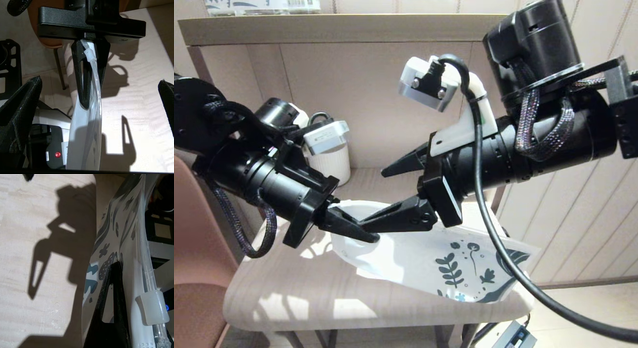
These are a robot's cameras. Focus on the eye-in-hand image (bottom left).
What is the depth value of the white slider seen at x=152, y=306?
Approximately 0.067 metres
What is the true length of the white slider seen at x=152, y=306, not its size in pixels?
Approximately 0.012 metres
